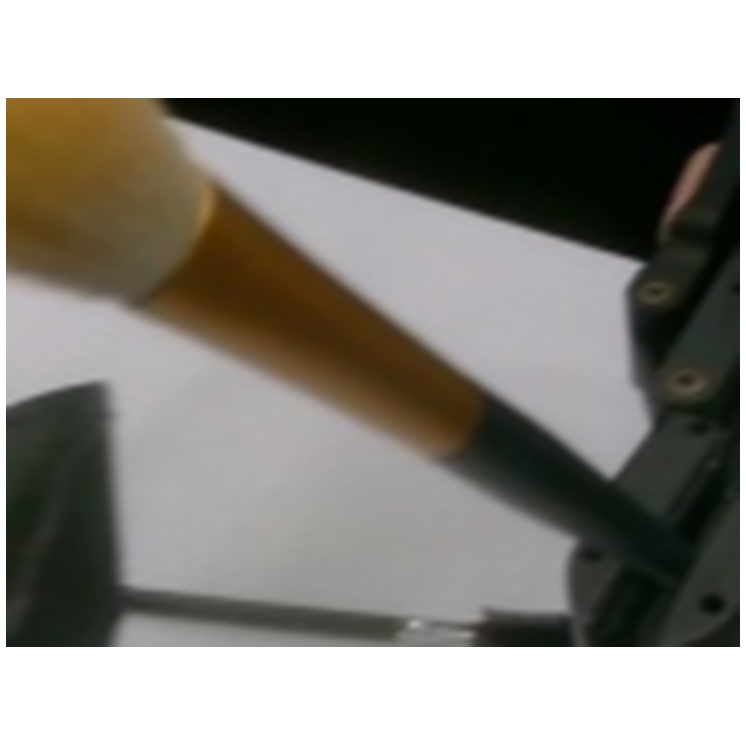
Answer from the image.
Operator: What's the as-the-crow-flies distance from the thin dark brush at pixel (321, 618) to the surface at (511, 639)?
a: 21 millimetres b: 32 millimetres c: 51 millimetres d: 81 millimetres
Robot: c
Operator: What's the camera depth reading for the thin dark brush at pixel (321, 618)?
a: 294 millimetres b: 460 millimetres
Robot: a
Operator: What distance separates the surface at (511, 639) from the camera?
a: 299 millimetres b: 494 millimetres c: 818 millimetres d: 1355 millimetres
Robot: a
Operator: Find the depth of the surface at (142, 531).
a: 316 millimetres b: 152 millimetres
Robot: a
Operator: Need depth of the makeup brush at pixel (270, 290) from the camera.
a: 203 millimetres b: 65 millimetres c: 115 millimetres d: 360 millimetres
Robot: b
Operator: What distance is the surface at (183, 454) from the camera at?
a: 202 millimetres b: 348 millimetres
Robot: b
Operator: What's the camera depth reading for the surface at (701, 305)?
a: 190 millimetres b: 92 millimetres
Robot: a
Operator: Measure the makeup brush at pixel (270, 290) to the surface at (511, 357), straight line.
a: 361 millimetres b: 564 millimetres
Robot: a
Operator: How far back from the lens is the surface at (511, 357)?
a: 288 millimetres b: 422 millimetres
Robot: b
